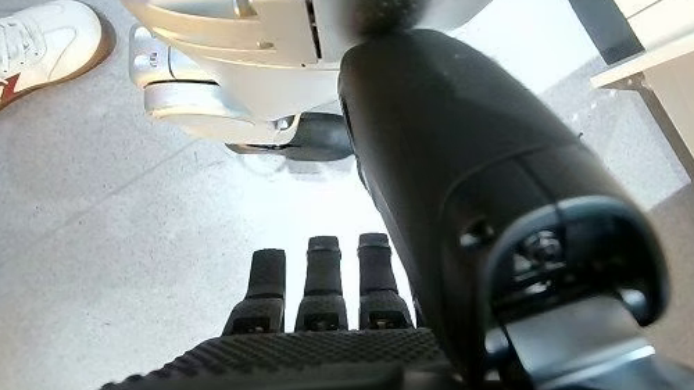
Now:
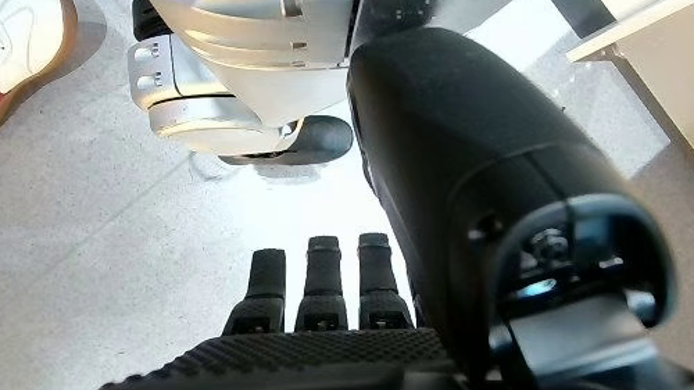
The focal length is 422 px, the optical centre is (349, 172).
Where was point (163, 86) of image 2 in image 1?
[158, 67]
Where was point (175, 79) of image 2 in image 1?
[170, 62]
